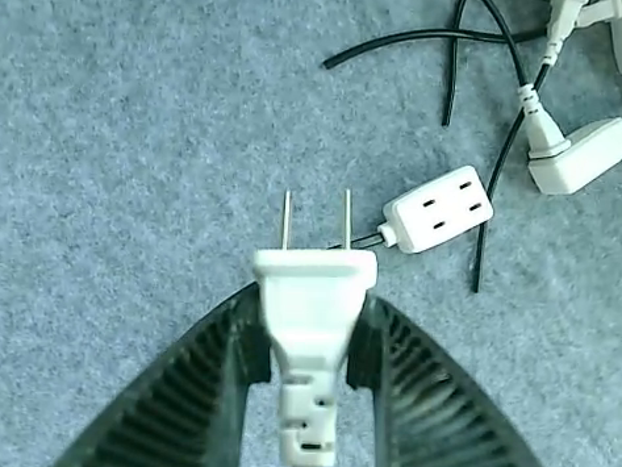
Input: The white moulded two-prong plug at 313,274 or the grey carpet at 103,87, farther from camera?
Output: the grey carpet
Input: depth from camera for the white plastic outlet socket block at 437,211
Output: 28.4 centimeters
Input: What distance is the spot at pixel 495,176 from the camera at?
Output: 31.0 centimeters
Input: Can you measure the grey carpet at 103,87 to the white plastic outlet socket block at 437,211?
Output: 16.7 centimeters
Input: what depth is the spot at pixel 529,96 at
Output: 29.5 centimeters
